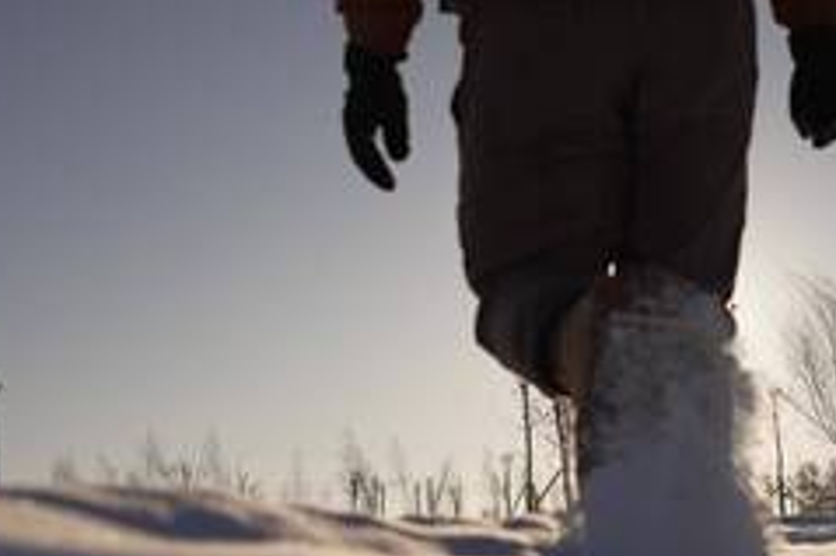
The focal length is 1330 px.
The dark glove located at (376,113) has a width of 0.10 m.
The dark glove located at (376,113) is at a depth of 2.12 m.
The camera is separated from the brown snow pant located at (603,138) by 1.92 m.
